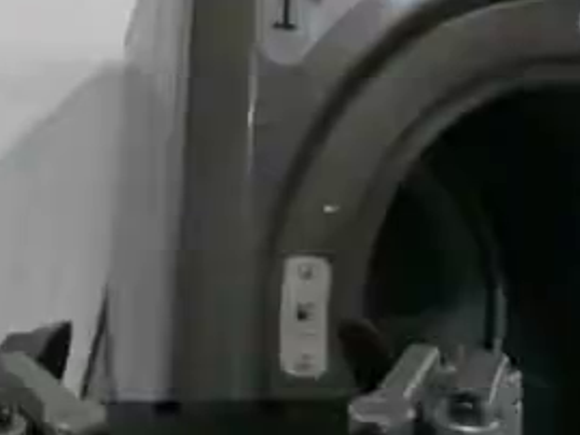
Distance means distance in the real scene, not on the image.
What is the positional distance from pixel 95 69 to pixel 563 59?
891 millimetres

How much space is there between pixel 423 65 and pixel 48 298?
854 mm

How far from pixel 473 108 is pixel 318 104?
12.8 centimetres

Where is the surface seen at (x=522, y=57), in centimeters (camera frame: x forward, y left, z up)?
(58.2, -17.9, 12.7)

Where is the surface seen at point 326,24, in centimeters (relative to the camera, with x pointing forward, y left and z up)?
(53.5, -2.6, 14.5)

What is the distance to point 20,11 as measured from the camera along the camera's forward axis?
1234mm

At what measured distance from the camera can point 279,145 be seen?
20.33 inches

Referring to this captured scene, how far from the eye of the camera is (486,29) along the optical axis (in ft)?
1.872

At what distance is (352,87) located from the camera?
0.535m

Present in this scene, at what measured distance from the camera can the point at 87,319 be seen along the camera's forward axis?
1197 millimetres

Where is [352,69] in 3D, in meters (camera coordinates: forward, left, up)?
(0.536, -0.044, 0.110)

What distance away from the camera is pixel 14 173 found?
3.917 feet

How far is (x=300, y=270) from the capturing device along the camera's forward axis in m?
0.507

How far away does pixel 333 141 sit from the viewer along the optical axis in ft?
1.726

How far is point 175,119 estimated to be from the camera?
0.553 meters
